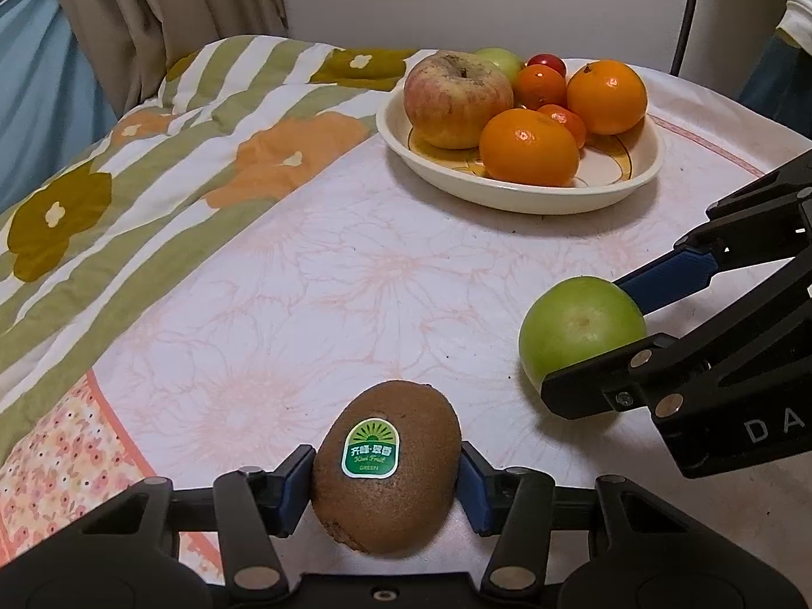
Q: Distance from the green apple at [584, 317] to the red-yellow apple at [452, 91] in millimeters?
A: 171 mm
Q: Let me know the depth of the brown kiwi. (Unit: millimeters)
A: 127 mm
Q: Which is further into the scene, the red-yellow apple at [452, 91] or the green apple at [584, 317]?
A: the red-yellow apple
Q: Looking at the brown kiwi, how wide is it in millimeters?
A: 47 mm
